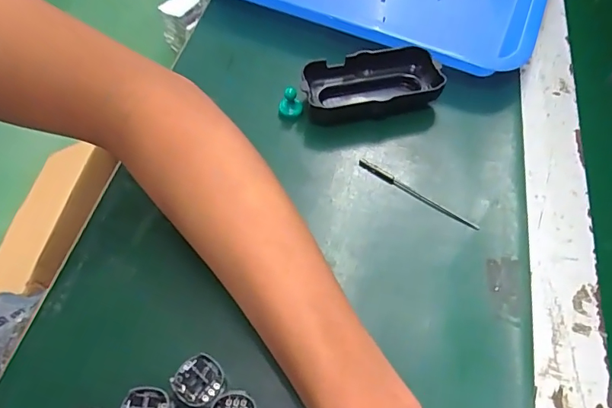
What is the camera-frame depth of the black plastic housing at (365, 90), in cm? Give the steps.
Edges: (305, 101), (442, 73)
Real span parallel to the image plane ~ 11.4 cm
Apparent span = sqrt((442 - 305)**2 + (101 - 73)**2) = 140 px
Focal length ~ 460 px
Distance from the camera = focal length * real span / apparent span = 460 * 11.4 / 140 = 37.5 cm
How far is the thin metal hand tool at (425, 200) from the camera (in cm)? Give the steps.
Edges: (359, 160), (476, 230)
Real span parallel to the image plane ~ 9.9 cm
Apparent span = sqrt((476 - 359)**2 + (230 - 160)**2) = 136 px
Distance from the camera = focal length * real span / apparent span = 460 * 9.9 / 136 = 33.5 cm
